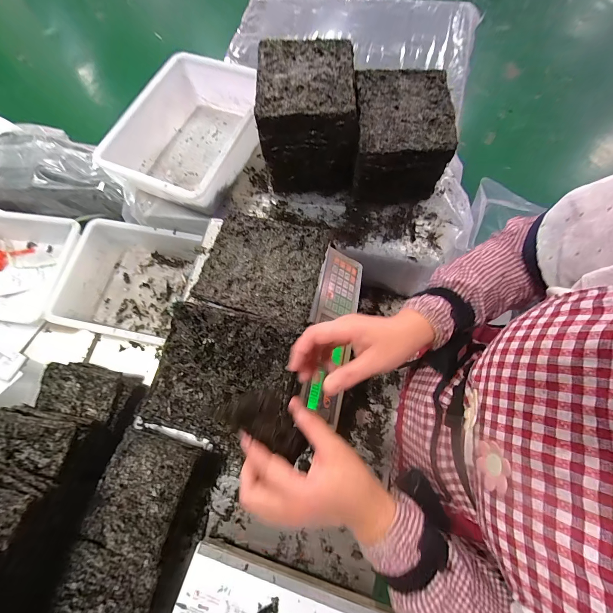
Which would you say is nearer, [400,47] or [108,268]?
[108,268]

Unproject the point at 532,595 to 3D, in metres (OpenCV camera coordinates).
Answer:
(0.166, 0.212, 0.217)

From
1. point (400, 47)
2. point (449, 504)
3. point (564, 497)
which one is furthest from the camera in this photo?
point (400, 47)

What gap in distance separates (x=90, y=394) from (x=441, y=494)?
0.710 metres

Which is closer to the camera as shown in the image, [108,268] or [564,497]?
[564,497]

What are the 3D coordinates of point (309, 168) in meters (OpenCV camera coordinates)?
(0.006, -0.284, 0.608)

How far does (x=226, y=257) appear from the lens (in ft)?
1.685

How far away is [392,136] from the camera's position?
0.554 m

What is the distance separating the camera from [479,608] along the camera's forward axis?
27.0 cm

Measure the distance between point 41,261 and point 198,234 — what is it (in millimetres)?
491

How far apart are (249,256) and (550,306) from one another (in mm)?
415

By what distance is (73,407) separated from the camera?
0.650 meters

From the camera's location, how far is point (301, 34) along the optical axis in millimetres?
1043

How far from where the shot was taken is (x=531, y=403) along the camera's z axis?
0.241m

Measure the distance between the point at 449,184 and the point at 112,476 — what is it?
3.127 feet

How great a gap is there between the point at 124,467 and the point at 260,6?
1449 mm

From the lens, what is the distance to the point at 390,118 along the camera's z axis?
0.561m

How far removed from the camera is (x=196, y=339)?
0.430 meters

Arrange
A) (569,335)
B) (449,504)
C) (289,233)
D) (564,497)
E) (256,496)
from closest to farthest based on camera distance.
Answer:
(564,497) → (569,335) → (256,496) → (449,504) → (289,233)

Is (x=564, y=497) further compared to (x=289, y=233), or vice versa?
(x=289, y=233)

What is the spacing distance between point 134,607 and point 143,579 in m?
0.042

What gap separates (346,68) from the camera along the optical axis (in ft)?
1.745

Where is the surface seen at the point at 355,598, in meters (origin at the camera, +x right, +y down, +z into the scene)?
(0.092, 0.551, 0.558)
